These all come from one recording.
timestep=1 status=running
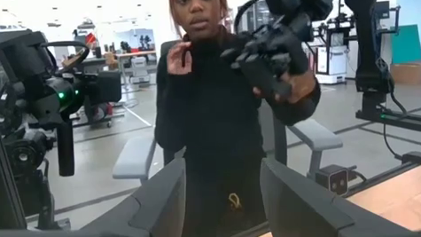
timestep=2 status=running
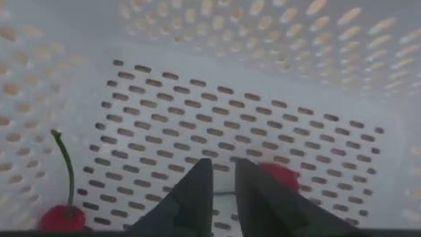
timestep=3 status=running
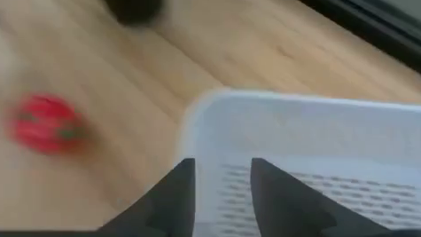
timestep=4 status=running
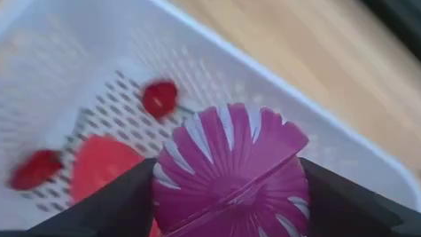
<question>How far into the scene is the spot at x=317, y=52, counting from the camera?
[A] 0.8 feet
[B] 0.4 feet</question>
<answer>A</answer>
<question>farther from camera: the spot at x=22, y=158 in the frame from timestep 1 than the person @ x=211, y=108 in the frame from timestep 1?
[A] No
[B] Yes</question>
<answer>A</answer>
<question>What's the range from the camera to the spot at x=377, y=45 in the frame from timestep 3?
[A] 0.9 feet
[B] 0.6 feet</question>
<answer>A</answer>
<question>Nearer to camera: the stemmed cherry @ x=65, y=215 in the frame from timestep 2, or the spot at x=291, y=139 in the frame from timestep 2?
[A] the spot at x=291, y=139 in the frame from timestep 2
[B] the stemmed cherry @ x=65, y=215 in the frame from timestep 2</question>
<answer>B</answer>
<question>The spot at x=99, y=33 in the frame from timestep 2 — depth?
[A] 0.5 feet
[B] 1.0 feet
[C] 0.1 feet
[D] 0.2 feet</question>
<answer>A</answer>
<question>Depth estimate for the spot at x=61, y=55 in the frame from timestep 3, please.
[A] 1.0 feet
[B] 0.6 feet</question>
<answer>A</answer>
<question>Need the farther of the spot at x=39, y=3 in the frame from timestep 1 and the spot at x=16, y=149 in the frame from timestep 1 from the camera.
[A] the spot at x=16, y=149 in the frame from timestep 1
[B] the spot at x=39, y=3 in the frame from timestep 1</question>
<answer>B</answer>
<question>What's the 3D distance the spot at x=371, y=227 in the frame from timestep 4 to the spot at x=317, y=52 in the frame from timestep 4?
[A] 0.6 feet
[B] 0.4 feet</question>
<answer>A</answer>
